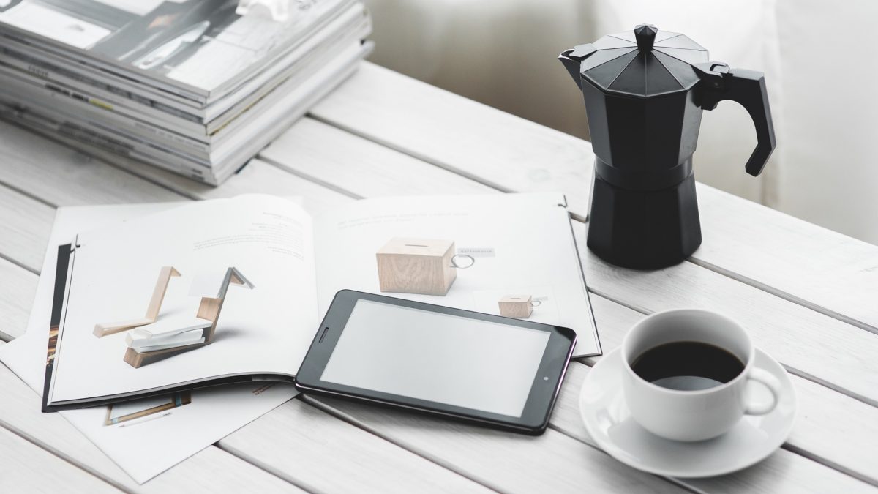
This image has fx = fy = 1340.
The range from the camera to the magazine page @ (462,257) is 104.2 centimeters.
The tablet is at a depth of 94.9 centimeters.
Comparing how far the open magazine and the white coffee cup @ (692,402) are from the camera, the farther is the open magazine.
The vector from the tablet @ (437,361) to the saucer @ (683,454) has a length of 18.5 centimeters.
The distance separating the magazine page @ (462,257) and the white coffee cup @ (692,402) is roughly 26.4 centimeters.
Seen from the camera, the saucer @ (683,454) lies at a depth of 87.1 centimeters.
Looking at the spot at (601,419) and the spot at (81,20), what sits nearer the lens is the spot at (601,419).
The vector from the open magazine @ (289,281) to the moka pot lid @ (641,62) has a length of 31.2 centimeters.
